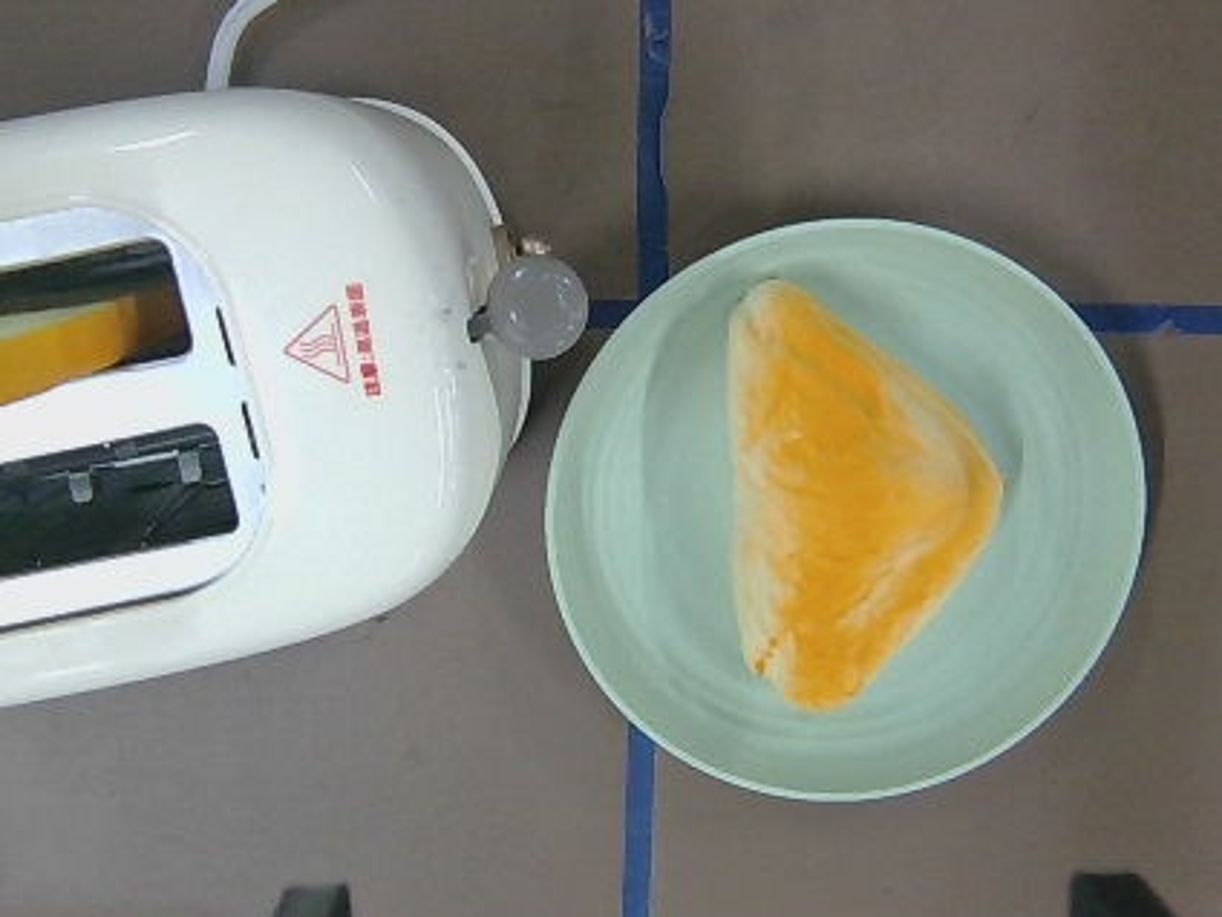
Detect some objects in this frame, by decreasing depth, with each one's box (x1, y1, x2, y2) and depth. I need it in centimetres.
1. light green plate: [545, 219, 1144, 799]; 45.7 cm
2. yellow bread slice: [729, 280, 1003, 709]; 41.8 cm

